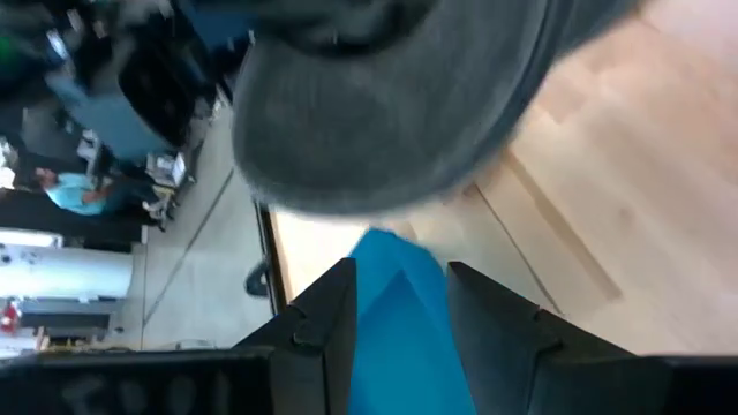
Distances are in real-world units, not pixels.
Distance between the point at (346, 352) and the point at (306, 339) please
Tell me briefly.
Looks like 24 mm.
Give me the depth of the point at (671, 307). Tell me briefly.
Estimated at 227 mm.
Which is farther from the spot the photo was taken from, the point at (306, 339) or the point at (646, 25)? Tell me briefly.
The point at (646, 25), by depth.
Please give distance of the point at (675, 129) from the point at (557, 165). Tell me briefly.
Approximately 77 mm.
